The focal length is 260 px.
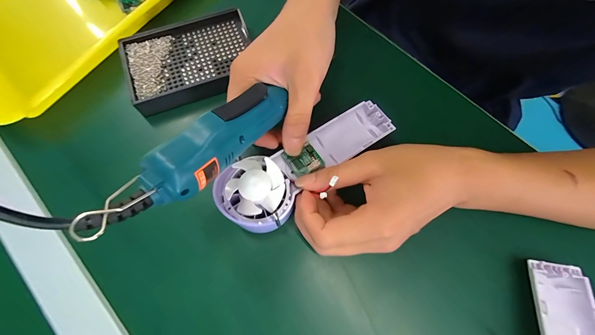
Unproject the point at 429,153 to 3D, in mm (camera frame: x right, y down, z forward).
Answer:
(100, -10, 196)

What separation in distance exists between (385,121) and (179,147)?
190 millimetres

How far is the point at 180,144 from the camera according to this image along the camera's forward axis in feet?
0.49

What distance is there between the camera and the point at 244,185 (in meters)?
0.20

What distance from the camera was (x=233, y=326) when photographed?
0.44 m

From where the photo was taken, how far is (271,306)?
0.46 meters

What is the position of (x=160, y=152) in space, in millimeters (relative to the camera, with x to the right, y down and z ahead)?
(-77, -8, 144)

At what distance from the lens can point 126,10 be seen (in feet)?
1.00

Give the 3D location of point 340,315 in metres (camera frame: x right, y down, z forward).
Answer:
(0.065, 0.228, 0.396)

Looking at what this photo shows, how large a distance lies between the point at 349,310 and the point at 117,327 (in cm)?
30.7

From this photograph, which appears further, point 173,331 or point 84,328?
point 173,331

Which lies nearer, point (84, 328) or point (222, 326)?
point (84, 328)

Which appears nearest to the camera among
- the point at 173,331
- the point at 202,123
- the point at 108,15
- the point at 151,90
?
the point at 202,123

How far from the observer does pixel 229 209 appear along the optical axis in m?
0.22

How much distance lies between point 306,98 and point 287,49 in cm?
3.9

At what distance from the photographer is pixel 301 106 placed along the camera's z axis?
208mm

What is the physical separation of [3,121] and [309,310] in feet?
1.47

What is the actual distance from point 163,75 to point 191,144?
0.17 meters

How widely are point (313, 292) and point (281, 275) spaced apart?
0.07 metres

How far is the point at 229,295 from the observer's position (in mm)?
481

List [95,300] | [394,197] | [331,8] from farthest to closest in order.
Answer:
[95,300] → [331,8] → [394,197]

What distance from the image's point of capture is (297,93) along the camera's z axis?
20.5cm

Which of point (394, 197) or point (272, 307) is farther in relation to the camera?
point (272, 307)
